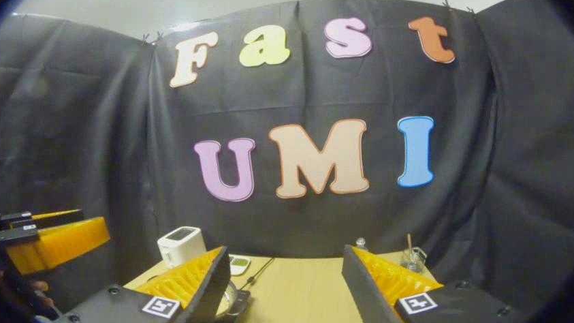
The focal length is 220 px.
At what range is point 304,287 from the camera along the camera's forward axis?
665mm

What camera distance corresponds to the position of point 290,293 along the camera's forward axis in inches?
24.81

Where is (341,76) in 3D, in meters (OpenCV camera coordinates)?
(0.215, -0.377, 0.782)

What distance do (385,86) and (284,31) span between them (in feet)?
1.689

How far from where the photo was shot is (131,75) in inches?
34.87

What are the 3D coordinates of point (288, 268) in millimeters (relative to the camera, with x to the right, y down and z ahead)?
(7, 499, 805)

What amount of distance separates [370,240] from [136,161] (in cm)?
119.8

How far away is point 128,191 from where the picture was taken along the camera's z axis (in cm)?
86.2

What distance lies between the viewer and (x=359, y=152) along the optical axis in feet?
2.604

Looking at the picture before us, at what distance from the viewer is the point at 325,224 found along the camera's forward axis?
2.818 feet

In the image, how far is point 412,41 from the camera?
2.285ft

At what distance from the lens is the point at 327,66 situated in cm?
79.0

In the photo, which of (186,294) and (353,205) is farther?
(353,205)

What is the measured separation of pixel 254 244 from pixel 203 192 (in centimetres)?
35.5

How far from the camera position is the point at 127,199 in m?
0.850

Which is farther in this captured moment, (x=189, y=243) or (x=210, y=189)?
(x=210, y=189)

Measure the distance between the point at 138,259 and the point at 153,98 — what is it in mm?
965

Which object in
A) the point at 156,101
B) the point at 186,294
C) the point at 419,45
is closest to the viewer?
the point at 186,294

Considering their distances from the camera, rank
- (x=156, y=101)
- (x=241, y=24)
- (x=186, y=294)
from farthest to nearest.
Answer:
(x=156, y=101)
(x=241, y=24)
(x=186, y=294)

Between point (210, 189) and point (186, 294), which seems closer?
point (186, 294)

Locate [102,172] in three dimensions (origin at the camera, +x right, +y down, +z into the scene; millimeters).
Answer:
(-848, 57, 741)

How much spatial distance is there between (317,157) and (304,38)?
1.905 ft

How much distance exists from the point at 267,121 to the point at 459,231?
42.37 inches
